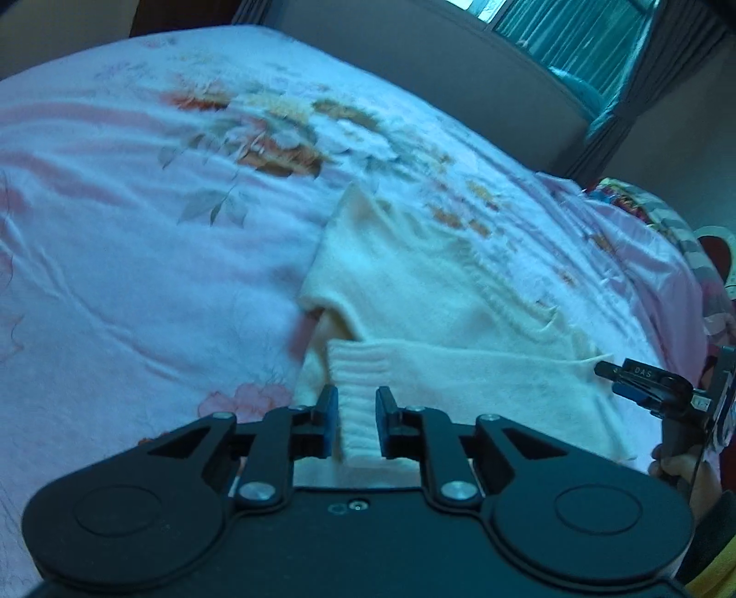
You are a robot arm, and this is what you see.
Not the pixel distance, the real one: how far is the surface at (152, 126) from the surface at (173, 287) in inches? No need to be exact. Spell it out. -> Nine inches.
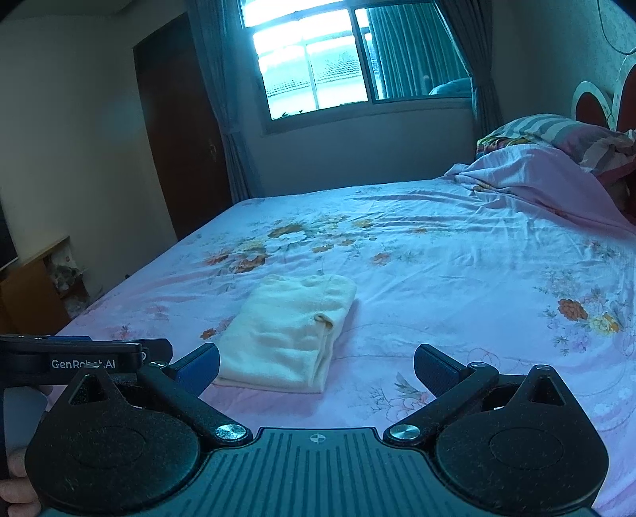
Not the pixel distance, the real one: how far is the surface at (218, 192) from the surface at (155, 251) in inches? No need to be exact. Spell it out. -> Thirty-five inches.
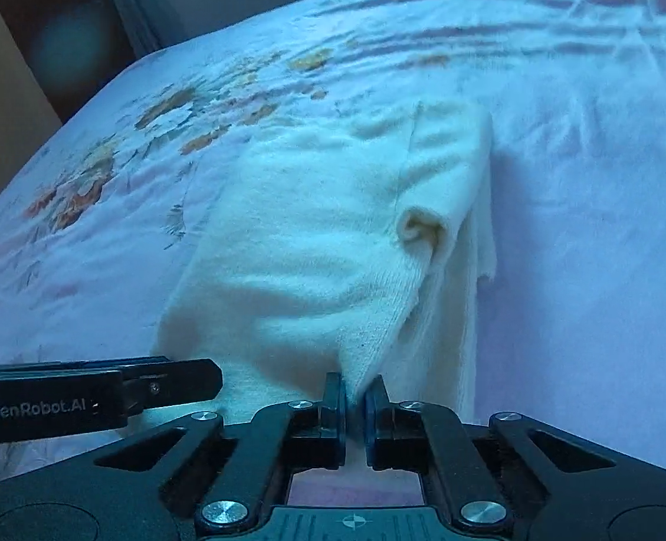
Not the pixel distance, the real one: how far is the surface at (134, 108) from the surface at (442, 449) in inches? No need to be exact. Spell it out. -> Thirty-five inches.
